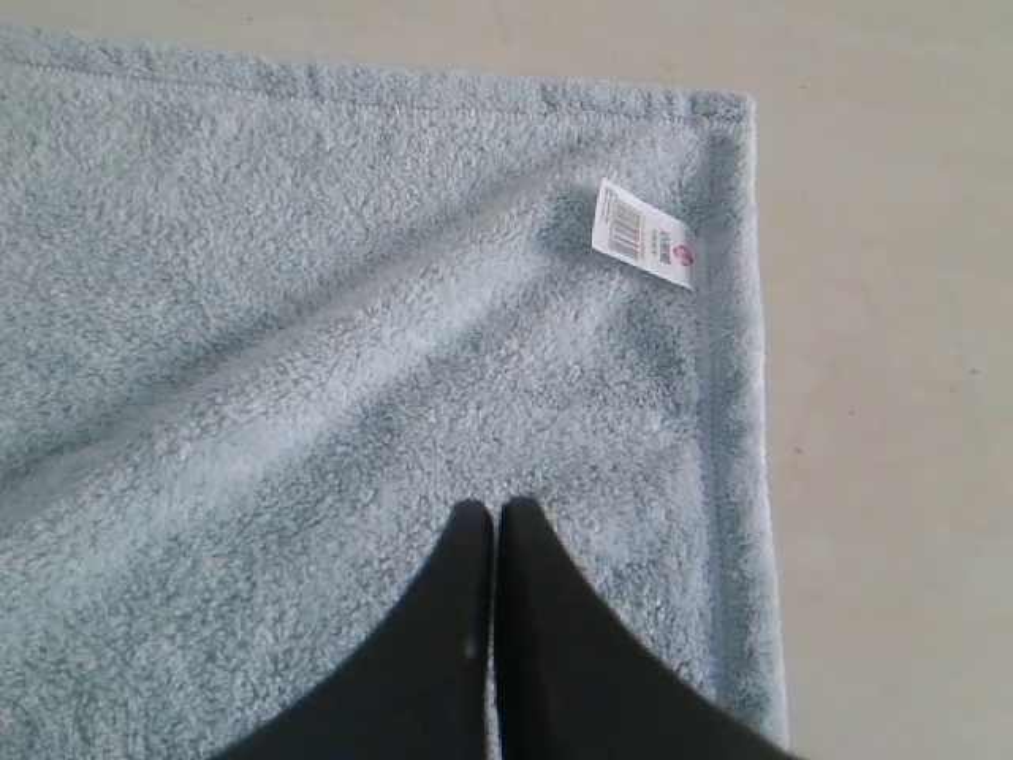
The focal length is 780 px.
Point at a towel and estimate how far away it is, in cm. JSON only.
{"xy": [311, 304], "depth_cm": 25.4}
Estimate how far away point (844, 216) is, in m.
0.30
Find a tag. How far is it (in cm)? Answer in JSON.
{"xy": [635, 233], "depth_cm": 27.3}
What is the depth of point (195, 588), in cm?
21.8
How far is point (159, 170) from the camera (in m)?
0.27
